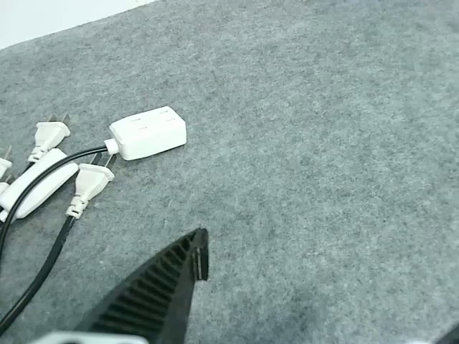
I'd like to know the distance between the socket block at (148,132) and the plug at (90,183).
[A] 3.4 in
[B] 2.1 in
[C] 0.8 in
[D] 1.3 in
B
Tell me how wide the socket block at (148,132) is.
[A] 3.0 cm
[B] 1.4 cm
A
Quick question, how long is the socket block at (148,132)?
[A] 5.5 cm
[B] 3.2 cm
A
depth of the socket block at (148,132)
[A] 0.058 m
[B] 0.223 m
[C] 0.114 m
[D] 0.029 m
B
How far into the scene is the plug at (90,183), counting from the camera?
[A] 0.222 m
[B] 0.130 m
A
